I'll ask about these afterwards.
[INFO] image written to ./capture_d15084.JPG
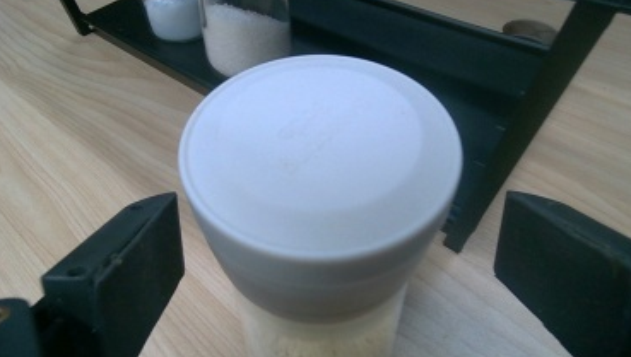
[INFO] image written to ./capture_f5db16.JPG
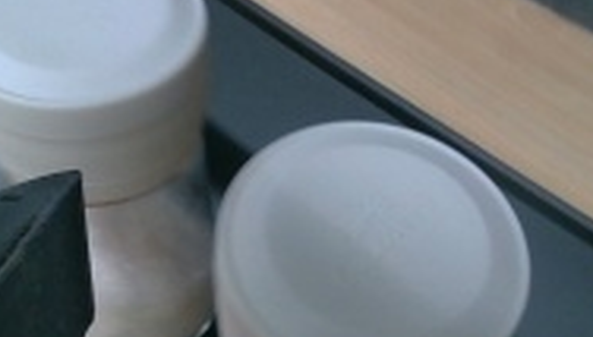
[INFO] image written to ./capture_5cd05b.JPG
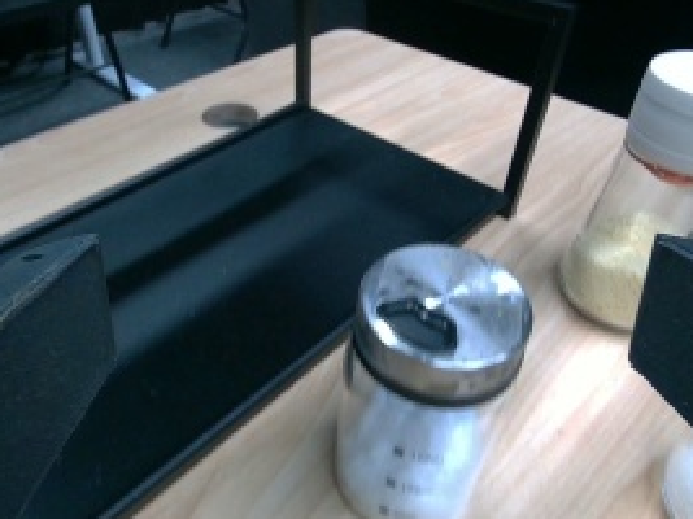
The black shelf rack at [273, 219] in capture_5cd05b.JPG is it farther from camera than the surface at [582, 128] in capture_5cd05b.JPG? no
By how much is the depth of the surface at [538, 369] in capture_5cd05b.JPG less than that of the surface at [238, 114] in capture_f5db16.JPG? 57 mm
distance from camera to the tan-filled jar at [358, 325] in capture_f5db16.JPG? 104 mm
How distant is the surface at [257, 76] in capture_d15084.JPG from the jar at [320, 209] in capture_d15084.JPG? 38 mm
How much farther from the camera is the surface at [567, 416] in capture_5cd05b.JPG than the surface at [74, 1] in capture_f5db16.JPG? 87 mm
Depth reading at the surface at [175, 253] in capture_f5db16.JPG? 191 mm
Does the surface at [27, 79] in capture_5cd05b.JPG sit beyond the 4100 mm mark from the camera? no
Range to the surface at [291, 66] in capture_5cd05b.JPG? 518 mm
